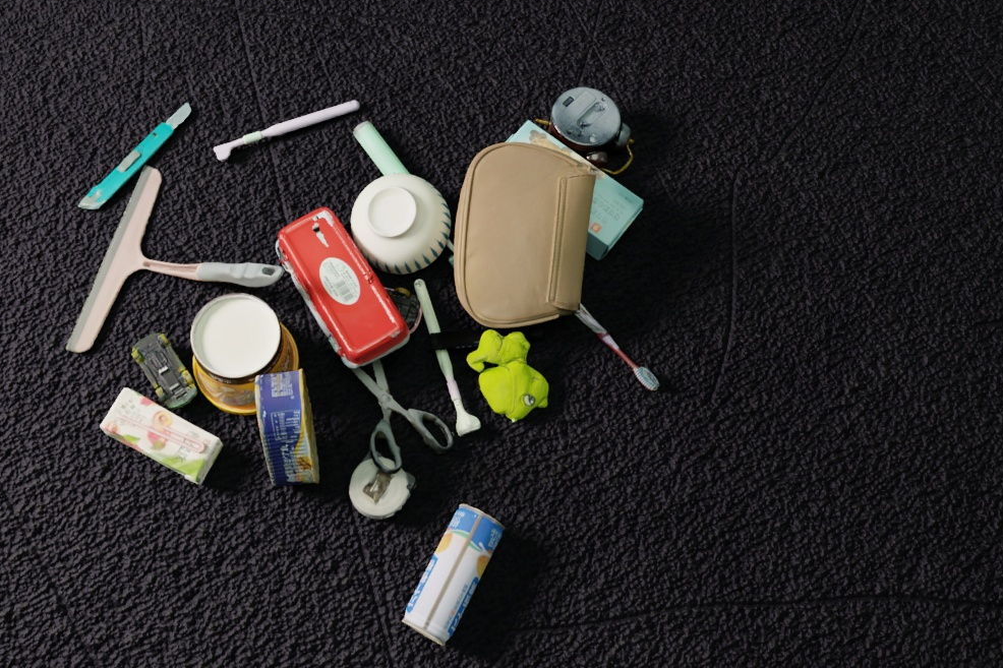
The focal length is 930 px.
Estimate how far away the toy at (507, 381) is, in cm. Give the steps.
Opposite edges: (487, 329), (526, 416)
True size ≈ 10.5 cm
Size in pixels = √((526 - 487)² + (416 - 329)²) = 95 px
Distance = focal length · true size / size in pixels = 930 · 10.5 / 95 = 102.8 cm
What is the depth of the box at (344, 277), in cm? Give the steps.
Opposite edges: (294, 220), (384, 356)
True size ≈ 18.3 cm
Size in pixels = √((384 - 294)² + (356 - 220)²) = 163 px
Distance = focal length · true size / size in pixels = 930 · 18.3 / 163 = 104.4 cm
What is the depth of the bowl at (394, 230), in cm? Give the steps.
Opposite edges: (349, 223), (451, 223)
True size ≈ 11.7 cm
Size in pixels = 451 - 349 = 102 px
Distance = focal length · true size / size in pixels = 930 · 11.7 / 102 = 106.7 cm
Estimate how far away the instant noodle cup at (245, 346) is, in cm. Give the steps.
Opposite edges: (243, 293), (243, 415)
True size ≈ 13.2 cm
Size in pixels = 415 - 293 = 122 px
Distance = focal length · true size / size in pixels = 930 · 13.2 / 122 = 100.6 cm
